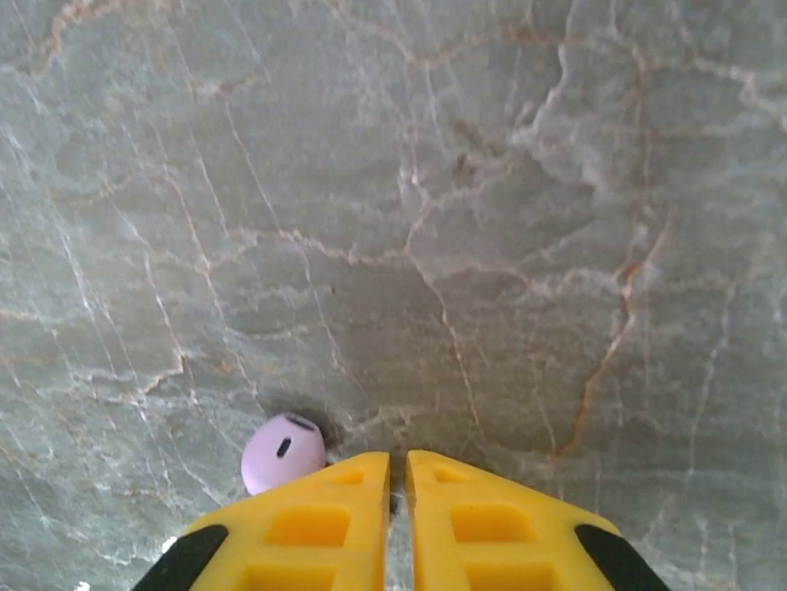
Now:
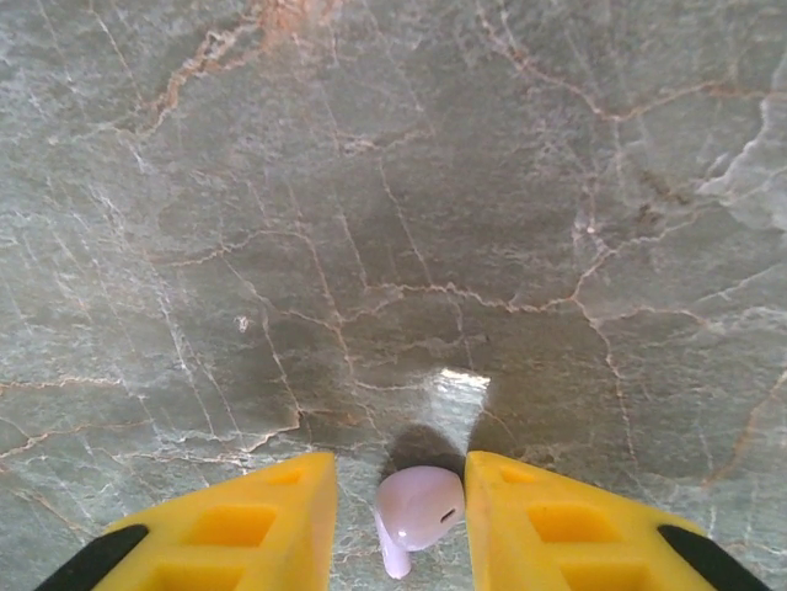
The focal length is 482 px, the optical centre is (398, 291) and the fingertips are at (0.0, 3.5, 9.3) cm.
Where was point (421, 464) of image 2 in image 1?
[287, 417]
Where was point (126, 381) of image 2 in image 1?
[41, 316]
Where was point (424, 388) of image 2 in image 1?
[284, 338]
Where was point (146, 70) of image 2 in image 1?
[34, 16]
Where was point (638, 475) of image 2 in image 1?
[486, 447]
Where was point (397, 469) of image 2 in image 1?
[267, 420]
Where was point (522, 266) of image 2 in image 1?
[356, 216]
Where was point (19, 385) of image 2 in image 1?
out of view
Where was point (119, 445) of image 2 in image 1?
[41, 379]
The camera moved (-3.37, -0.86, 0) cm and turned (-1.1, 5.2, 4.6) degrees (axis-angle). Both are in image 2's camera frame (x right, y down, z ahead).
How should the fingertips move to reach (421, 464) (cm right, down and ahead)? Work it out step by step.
Match in image 1: (287, 417)
Lens distortion: small
With the camera's turn undone = (287, 417) rotated by (1.1, -5.2, -4.6) degrees = (251, 421)
Parallax in x = 251 - 421 = -170 px
Pixels from centre = 251 - 398 = -147 px
Depth = (focal length * move right - pixels from centre * move ahead) / parallax = (482 * (-3.37) - (-147) * 0) / (-170) = (-1624.34 - 0) / (-170) = -1624.34 / (-170) = 9.6 cm
Right of the camera = (x - centre x) * depth / focal length = (421 - 398) * 9.6 / 482 = 0.5 cm
Down from the camera = (y - centre y) * depth / focal length = (464 - 291) * 9.6 / 482 = 3.4 cm
From the fingertips = (right, down, depth) - fingertips = (0.5, 3.4, 9.6) - (0.0, 3.5, 9.3) = (0.5, -0.1, 0.3) cm
Is that point where the fingertips would close? yes
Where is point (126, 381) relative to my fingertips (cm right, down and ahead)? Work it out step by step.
Match in image 1: (41, 316)
Lens distortion: small
With the camera's turn undone = (41, 316) rotated by (1.1, -5.2, -4.6) degrees = (-28, 341)
Parallax in x = -28 - 126 = -154 px
Pixels from centre = -28 - 398 = -426 px
Depth = (focal length * move right - pixels from centre * move ahead) / parallax = (482 * (-3.37) - (-426) * 0) / (-154) = (-1624.34 - 0) / (-154) = -1624.34 / (-154) = 10.5 cm
Right of the camera = (x - centre x) * depth / focal length = (126 - 398) * 10.5 / 482 = -5.9 cm
Down from the camera = (y - centre y) * depth / focal length = (381 - 291) * 10.5 / 482 = 2.0 cm
From the fingertips = (right, down, depth) - fingertips = (-5.9, 2.0, 10.5) - (0.0, 3.5, 9.3) = (-5.9, -1.5, 1.2) cm
Is that point where the fingertips would close? no
